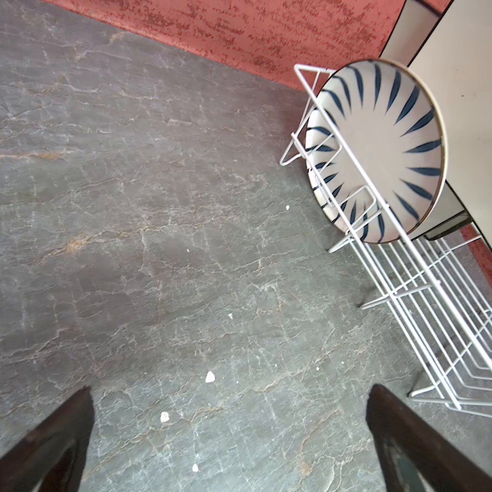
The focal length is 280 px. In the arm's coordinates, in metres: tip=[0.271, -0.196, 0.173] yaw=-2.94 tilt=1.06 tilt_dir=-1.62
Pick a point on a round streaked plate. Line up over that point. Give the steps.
Round streaked plate: at (379, 105)
Where the gripper would land: (145, 416)
Error right in the image ≈ 0.183 m
Error up in the image ≈ 0.272 m
Image right, in the arm's axes = (cos(yaw), sin(yaw)) = (cos(-2.94), sin(-2.94)) = (-0.980, -0.200)
Image up, in the arm's axes = (-sin(yaw), cos(yaw)) = (0.200, -0.980)
Move = error right × image right + error up × image up = 0.183 × (-0.980, -0.200) + 0.272 × (0.200, -0.980) = (-0.125, -0.303) m
New position = tip + move = (0.271, -0.196) + (-0.125, -0.303) = (0.146, -0.499) m
Length of the move = √((-0.125)² + (-0.303)²) = 0.328 m
Lined up already (within 0.02 m)? 0.328 ≥ 0.02, so no
